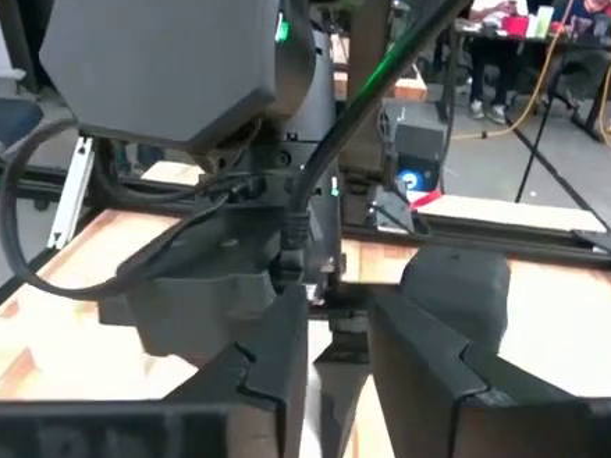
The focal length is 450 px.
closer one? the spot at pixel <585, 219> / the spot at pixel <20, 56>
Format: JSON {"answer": "spot at pixel <585, 219>"}
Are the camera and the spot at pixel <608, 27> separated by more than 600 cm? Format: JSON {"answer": false}
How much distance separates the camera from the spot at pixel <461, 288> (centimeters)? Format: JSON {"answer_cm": 16}
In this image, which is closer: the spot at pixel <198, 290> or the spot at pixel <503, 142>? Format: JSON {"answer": "spot at pixel <198, 290>"}
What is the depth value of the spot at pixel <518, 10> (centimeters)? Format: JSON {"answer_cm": 340}
